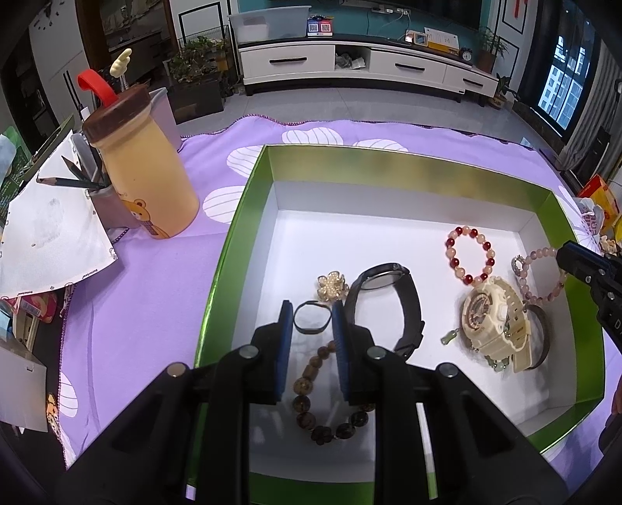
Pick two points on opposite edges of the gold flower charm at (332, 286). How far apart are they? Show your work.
Physical span: about 2.2 cm
Endpoints: (316, 291), (346, 283)
Apparent span = sqrt((346 - 316)^2 + (291 - 283)^2) = 31 px
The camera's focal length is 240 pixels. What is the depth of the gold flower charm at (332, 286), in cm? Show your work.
Distance = focal length * physical span / apparent span = 240 * 2.2 / 31 = 17.0 cm
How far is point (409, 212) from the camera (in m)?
0.199
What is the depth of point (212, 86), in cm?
112.0
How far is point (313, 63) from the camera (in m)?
1.208
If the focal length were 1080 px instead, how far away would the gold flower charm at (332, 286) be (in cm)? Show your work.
Distance = focal length * physical span / apparent span = 1080 * 2.2 / 31 = 76.6 cm
